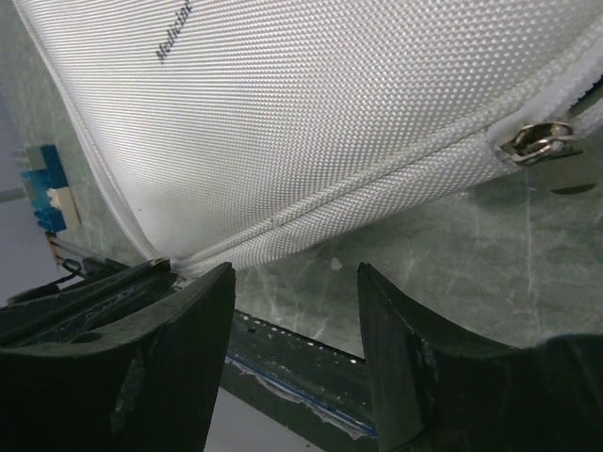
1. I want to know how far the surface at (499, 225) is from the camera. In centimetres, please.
approximately 17.4 centimetres
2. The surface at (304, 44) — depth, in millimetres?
approximately 110 millimetres
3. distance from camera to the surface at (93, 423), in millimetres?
approximately 58 millimetres
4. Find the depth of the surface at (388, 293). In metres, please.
approximately 0.107 metres
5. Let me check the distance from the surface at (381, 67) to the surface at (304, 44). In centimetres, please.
approximately 2.6 centimetres
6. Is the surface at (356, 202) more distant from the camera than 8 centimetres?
yes
